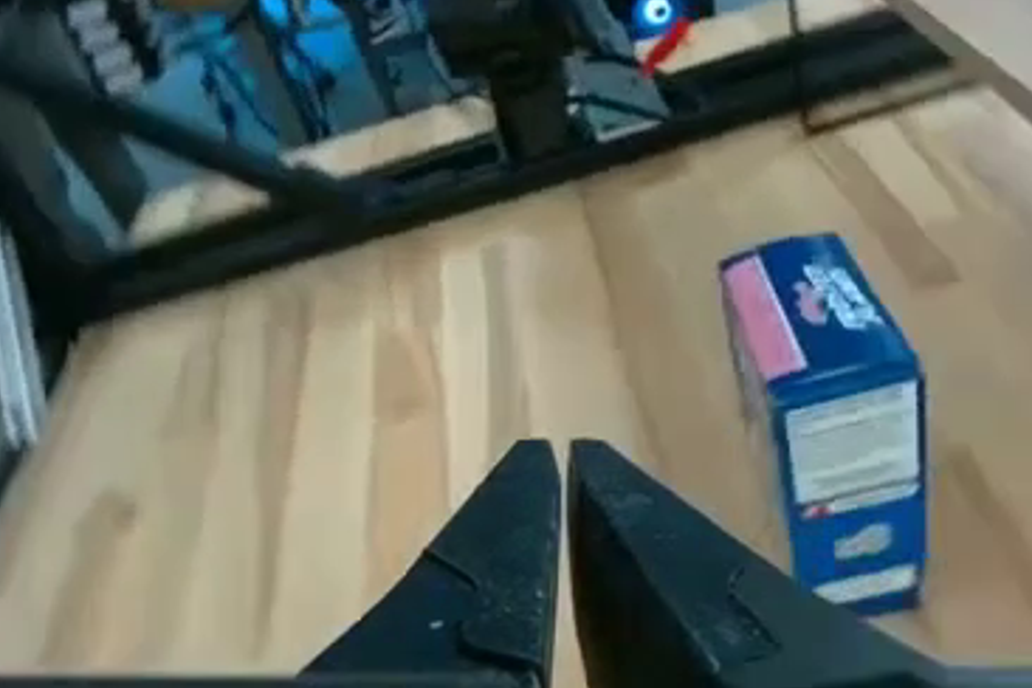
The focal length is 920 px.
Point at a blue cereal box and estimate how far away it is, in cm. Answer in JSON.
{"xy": [824, 356], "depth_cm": 26.1}
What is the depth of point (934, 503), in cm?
35.3
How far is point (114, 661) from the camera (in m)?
0.418
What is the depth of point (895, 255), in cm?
46.8
